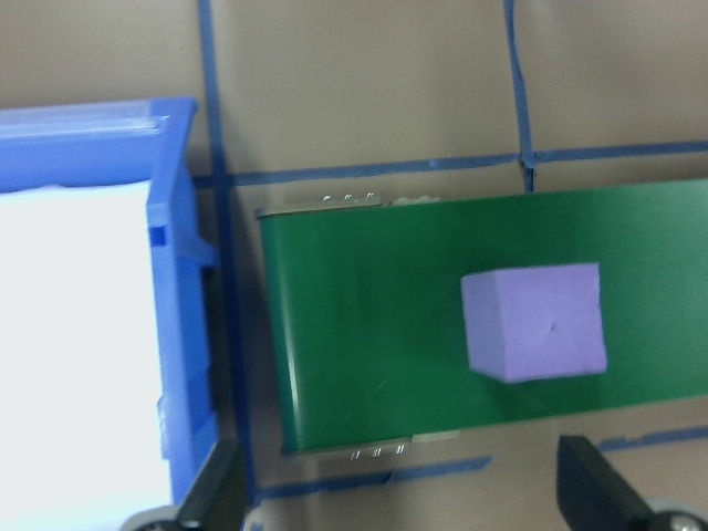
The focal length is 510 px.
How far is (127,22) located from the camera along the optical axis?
393 mm

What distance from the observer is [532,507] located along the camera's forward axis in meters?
0.395

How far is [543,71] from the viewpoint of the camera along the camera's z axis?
419 millimetres

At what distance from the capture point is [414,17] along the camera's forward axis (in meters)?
0.413

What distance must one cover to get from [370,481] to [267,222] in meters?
0.211

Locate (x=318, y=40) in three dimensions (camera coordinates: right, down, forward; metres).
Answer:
(-0.032, -0.179, 0.405)

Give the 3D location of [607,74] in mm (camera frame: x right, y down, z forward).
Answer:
(207, -159, 424)

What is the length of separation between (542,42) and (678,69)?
12.0cm

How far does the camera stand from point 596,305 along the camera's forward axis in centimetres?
29.0

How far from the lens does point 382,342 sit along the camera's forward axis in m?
0.322

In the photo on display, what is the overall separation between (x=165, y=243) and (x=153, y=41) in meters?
0.226

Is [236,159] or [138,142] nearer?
[138,142]

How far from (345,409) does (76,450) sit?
183mm

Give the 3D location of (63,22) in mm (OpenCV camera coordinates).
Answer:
(-225, -186, 389)

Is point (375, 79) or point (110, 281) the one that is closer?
point (110, 281)

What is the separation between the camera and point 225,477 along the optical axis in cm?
12.2

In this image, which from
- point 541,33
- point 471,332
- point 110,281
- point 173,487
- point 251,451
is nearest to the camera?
point 173,487

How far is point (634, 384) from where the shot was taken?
0.334 m

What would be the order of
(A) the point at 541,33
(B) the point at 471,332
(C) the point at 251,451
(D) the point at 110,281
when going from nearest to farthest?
(B) the point at 471,332 → (D) the point at 110,281 → (C) the point at 251,451 → (A) the point at 541,33

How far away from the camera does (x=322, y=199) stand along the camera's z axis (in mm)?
397

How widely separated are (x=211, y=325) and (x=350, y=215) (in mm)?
142

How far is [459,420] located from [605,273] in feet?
0.449

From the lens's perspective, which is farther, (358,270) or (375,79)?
(375,79)
